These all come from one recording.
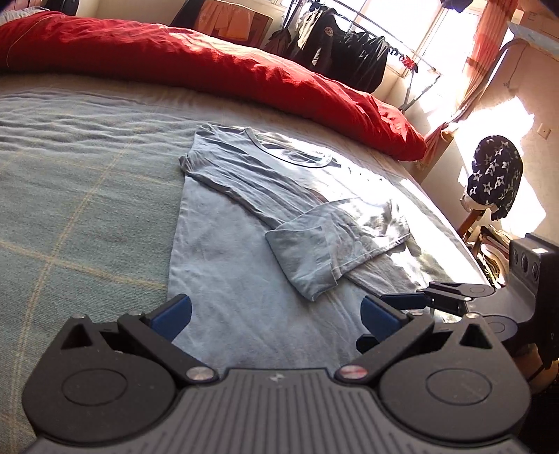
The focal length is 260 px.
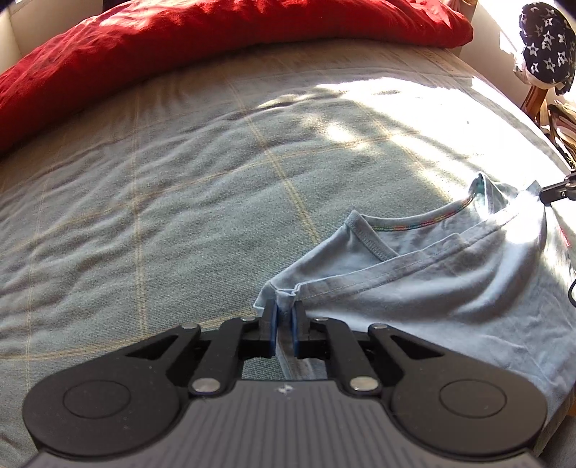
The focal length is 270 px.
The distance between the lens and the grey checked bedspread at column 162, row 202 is 26 centimetres.
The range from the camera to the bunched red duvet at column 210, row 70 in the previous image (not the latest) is 58 centimetres.
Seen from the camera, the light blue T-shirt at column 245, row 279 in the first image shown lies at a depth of 24 centimetres.
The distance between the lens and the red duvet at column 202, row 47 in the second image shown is 37 centimetres.
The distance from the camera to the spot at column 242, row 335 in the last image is 10 centimetres.
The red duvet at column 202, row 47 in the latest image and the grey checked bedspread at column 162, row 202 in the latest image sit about 33 centimetres from each other.
